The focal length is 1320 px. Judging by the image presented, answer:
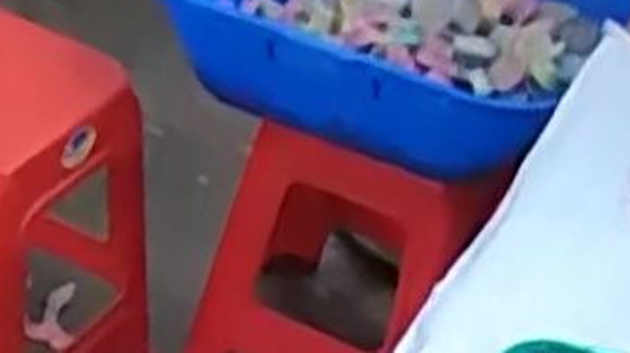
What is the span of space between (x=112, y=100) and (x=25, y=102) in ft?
0.296

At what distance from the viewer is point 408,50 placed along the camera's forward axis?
146.1cm

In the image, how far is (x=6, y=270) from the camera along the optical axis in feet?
4.525

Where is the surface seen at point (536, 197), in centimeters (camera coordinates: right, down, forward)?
(17.1, 1.6, 104.3)

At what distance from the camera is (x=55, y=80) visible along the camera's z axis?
1358mm

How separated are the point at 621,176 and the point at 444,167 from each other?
0.338 m

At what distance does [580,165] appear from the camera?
3.590 ft

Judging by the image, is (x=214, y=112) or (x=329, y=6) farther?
(x=214, y=112)

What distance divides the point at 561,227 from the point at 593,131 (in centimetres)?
16.5

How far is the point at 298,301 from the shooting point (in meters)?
2.267

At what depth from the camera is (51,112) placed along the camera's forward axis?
1366 millimetres

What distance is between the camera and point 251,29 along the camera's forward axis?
1.317m

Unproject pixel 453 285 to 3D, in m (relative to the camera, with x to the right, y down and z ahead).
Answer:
(0.099, 0.079, 0.960)

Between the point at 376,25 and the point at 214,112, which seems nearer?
the point at 376,25

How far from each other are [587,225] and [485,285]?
128 millimetres

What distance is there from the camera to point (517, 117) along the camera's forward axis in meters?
1.339

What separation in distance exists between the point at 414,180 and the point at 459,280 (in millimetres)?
522

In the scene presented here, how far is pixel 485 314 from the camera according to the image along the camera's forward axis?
3.056 ft

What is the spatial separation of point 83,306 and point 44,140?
48.5 cm

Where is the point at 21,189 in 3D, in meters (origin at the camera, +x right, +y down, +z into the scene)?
(-0.307, 0.014, 1.368)
